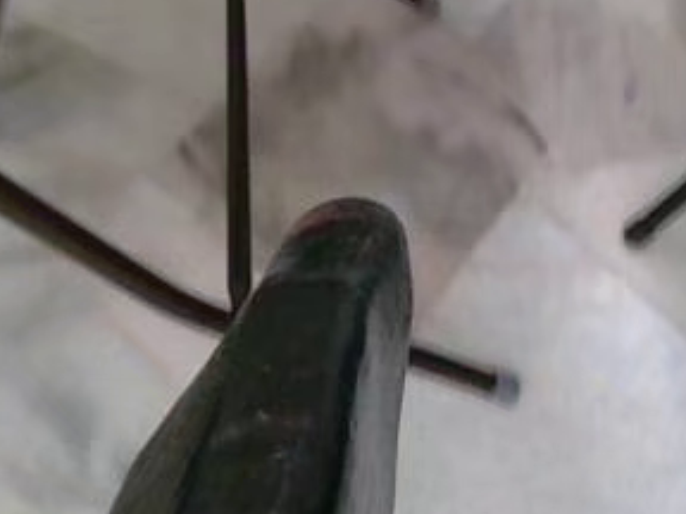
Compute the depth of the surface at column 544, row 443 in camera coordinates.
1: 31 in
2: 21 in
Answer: 1
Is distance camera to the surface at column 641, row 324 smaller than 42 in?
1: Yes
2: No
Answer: 1
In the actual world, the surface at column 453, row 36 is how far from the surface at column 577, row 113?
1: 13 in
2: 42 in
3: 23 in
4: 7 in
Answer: 4
